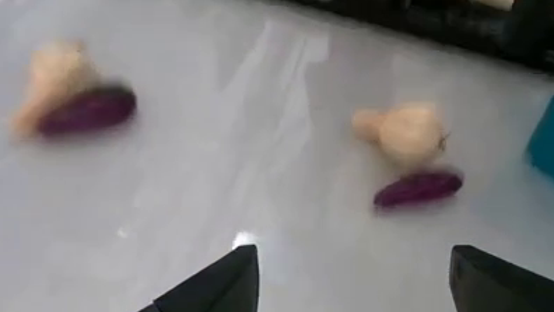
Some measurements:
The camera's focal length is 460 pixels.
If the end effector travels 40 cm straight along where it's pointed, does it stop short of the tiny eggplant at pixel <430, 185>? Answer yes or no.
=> no
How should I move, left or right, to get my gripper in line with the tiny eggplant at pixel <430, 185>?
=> right
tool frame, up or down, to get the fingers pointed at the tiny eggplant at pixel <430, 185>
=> down
